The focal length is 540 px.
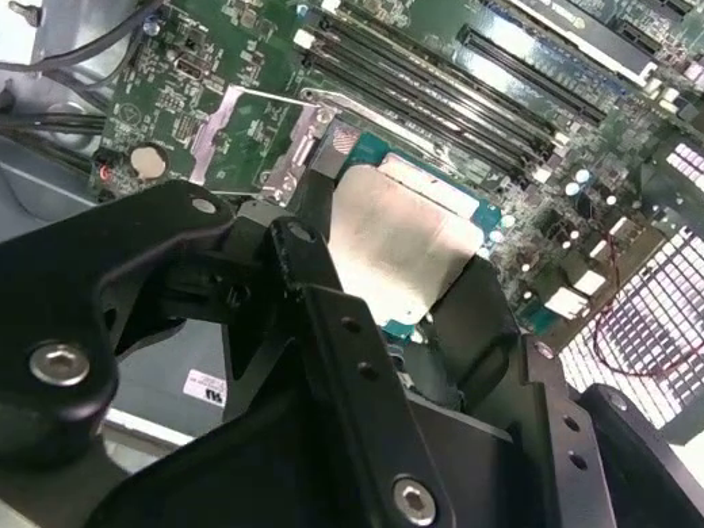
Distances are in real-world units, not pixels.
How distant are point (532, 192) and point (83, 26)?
0.267m

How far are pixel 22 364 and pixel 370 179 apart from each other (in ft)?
0.309

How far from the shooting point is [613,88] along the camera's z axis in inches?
11.30

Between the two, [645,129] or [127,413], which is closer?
[127,413]

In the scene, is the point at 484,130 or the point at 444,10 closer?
the point at 444,10

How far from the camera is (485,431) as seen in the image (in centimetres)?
9.3

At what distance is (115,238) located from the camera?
0.282 ft

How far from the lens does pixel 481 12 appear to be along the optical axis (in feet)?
0.894

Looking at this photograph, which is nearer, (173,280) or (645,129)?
(173,280)

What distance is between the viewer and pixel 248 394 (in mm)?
97

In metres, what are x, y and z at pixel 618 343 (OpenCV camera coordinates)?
(0.149, 0.045, 0.298)

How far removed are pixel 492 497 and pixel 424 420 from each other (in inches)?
0.60

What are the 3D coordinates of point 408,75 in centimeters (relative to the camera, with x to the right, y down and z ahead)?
(3.0, -10.1, 28.8)

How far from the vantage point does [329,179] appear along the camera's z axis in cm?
14.4

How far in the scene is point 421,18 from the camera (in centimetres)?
27.4

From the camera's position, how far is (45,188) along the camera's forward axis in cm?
32.0

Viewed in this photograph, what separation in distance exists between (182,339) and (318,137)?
133 mm
